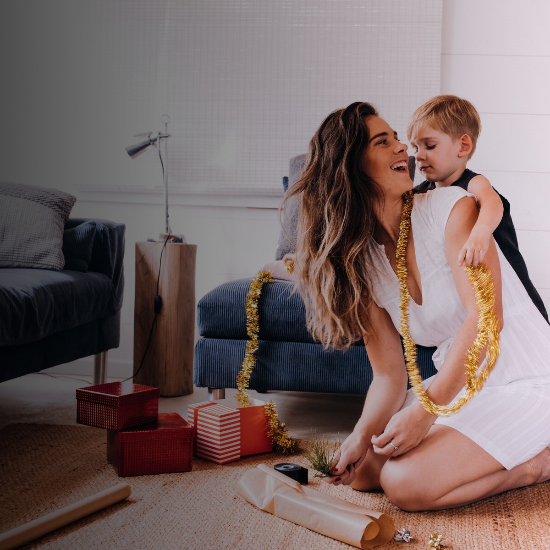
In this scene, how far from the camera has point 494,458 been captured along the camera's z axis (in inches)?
45.6

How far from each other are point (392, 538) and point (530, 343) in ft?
1.79

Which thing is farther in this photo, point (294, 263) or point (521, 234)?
point (521, 234)

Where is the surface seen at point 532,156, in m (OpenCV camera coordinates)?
(1.21, -0.56, 2.60)

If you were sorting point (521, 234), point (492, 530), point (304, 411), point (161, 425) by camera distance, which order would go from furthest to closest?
point (521, 234)
point (304, 411)
point (161, 425)
point (492, 530)

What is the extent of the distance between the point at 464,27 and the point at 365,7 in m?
0.47

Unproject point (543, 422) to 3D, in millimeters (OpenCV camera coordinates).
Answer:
(571, 314, 1177)

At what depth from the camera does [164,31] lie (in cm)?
273

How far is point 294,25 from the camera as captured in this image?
2662mm

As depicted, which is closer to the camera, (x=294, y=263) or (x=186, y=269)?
(x=294, y=263)

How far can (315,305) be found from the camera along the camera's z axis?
54.4 inches

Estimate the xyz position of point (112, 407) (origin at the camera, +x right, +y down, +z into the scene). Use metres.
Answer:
(-0.41, 0.33, 1.37)

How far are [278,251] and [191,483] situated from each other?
99cm

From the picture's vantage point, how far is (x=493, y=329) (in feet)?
3.80

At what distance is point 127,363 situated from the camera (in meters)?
2.79

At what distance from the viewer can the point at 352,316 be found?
1356mm

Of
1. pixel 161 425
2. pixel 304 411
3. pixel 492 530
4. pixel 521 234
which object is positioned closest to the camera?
pixel 492 530

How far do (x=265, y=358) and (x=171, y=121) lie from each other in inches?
60.9

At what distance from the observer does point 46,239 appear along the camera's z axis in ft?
6.75

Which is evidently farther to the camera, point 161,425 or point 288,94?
point 288,94

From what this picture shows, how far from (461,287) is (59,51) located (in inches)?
97.1

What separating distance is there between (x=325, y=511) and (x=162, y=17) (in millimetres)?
2484

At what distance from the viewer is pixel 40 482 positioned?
132 centimetres
